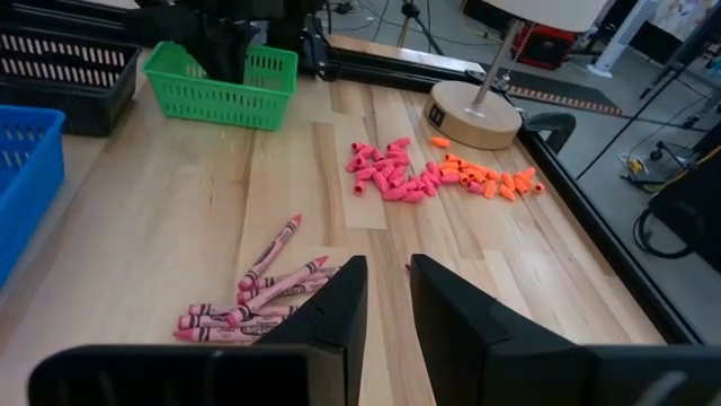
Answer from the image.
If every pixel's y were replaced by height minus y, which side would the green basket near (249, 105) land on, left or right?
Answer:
left
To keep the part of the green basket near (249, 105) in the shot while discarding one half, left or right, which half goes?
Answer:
right
